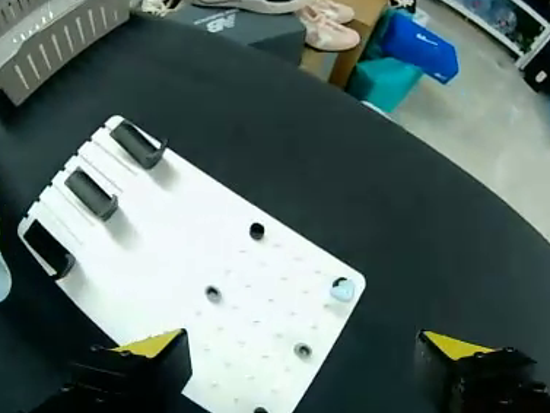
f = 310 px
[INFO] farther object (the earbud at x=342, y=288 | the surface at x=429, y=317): surface at x=429, y=317
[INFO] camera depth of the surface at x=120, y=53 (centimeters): 34.0
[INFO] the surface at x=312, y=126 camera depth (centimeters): 31.4
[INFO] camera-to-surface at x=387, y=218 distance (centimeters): 28.0
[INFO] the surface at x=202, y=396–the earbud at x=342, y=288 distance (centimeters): 13.3
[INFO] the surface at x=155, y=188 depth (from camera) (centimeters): 25.7
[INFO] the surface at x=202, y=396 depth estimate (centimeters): 19.3
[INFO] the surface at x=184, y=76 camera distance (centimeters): 32.8
